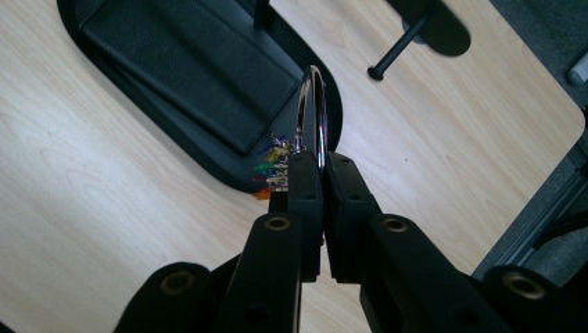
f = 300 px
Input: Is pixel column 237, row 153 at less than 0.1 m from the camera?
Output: No
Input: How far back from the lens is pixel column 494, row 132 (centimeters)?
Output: 36.5 cm
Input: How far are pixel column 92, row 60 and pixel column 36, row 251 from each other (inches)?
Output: 7.4 in
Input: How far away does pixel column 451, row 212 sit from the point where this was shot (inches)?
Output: 14.0 in
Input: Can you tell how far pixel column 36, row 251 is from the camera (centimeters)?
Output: 28.0 cm
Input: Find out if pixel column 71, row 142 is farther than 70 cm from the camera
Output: No
